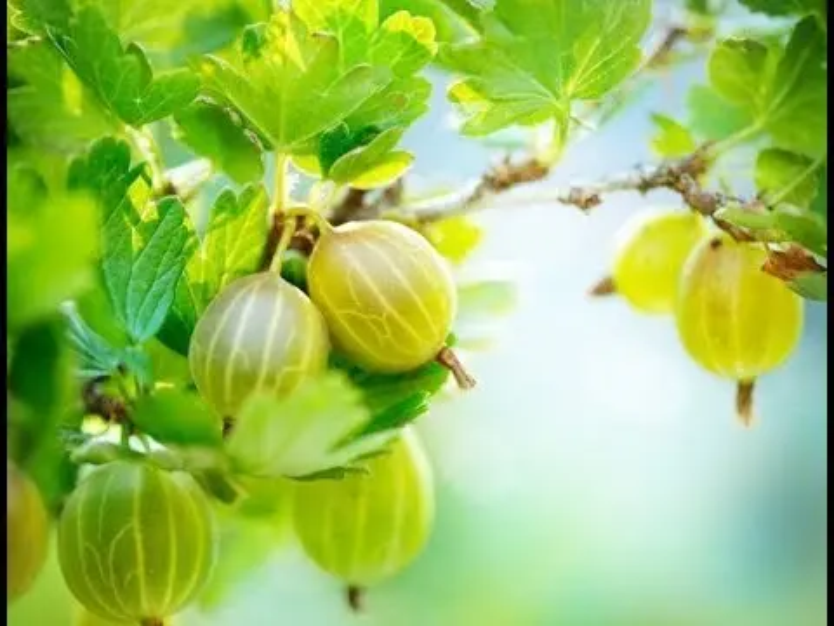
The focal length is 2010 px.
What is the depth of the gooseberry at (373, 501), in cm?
26.8
